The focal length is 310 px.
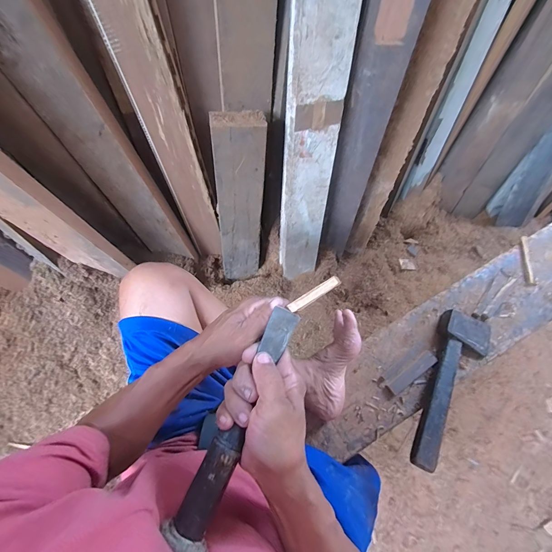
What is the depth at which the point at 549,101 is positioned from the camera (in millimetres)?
930

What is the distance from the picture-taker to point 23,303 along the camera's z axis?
87.3 centimetres

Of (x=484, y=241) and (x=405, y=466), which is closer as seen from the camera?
(x=405, y=466)

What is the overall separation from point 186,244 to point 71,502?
0.860 m

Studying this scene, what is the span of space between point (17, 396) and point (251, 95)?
107.2 centimetres

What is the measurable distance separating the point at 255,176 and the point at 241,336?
0.553 meters

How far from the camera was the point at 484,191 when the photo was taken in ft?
4.124

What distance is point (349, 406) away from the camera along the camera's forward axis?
0.643 m

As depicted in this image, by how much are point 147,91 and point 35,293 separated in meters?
0.643

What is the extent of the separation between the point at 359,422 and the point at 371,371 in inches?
4.21

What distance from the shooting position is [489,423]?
120.4 cm

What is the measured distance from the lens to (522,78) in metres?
0.894

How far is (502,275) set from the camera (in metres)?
0.737

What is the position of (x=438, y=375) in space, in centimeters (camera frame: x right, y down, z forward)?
(33.9, 20.7, 63.8)

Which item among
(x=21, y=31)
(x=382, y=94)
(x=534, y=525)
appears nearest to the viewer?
(x=21, y=31)

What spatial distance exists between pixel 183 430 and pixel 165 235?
625 millimetres

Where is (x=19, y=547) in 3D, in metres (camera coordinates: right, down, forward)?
(-0.156, 0.165, 0.186)

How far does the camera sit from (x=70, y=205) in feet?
2.696

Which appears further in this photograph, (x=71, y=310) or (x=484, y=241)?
(x=484, y=241)

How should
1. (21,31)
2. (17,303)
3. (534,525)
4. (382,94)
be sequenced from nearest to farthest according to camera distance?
(21,31), (382,94), (17,303), (534,525)

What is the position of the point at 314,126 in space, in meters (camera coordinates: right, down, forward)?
(0.091, -0.351, 0.719)

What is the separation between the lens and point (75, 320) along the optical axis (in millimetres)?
915

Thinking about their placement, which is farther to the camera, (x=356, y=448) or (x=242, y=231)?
(x=242, y=231)
